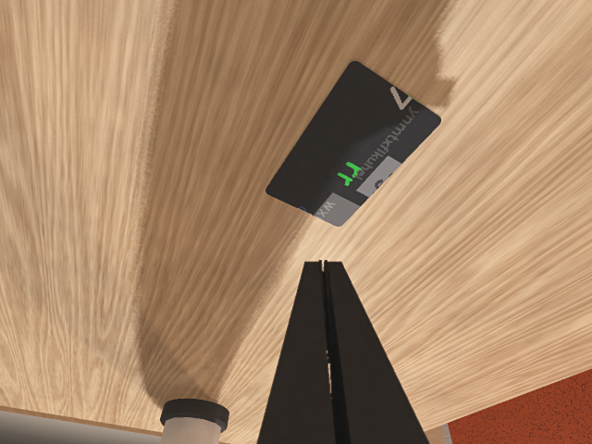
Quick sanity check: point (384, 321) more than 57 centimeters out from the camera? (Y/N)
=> N
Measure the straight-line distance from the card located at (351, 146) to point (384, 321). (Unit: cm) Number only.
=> 17.6
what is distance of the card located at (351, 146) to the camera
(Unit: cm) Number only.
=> 17.3
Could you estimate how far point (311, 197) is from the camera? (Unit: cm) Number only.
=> 19.8
